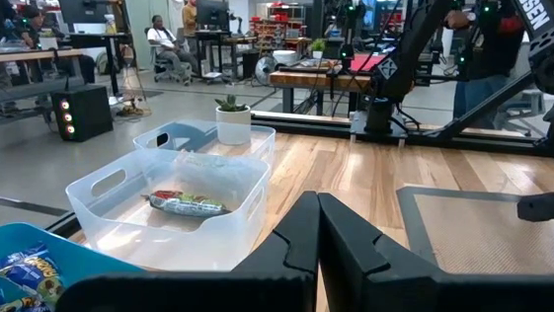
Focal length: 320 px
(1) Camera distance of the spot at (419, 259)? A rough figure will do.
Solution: Roughly 6 cm.
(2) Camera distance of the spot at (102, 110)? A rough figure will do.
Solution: Roughly 319 cm.
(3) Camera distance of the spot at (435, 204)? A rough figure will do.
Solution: Roughly 47 cm.
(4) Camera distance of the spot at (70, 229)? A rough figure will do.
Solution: Roughly 41 cm.
